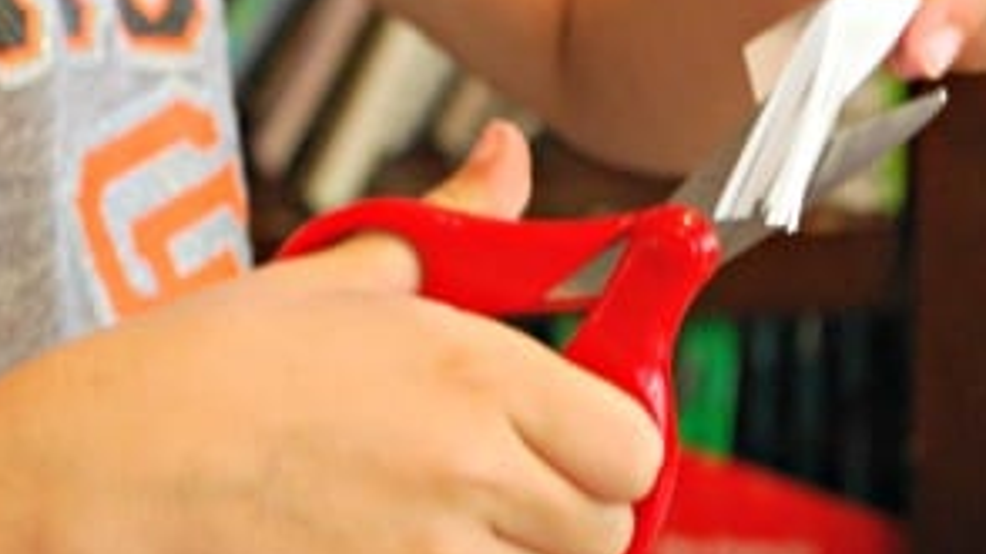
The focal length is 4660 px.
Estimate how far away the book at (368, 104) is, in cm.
133.3
